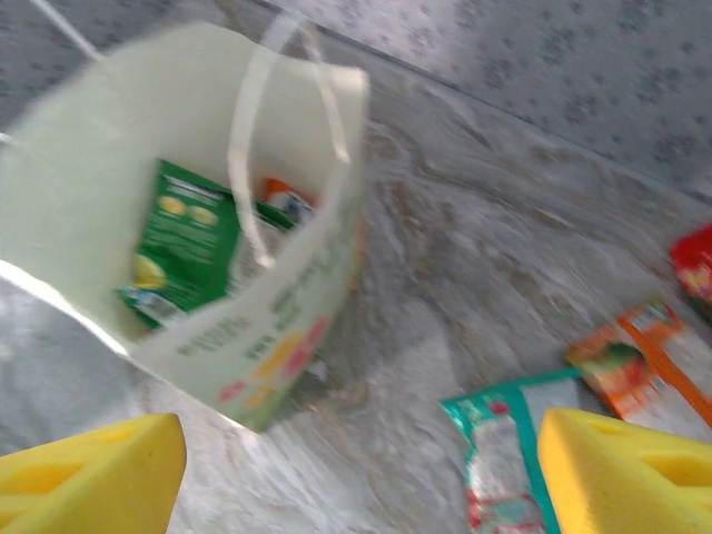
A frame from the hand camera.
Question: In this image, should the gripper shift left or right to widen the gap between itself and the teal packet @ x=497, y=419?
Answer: Left

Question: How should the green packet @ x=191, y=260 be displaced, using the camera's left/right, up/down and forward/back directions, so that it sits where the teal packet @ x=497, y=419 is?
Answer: 25.3 centimetres to the right, 13.8 centimetres down, 3.2 centimetres forward

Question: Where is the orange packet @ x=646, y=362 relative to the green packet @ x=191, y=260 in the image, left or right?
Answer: Right

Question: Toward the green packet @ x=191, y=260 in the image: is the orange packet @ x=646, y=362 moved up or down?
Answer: Up

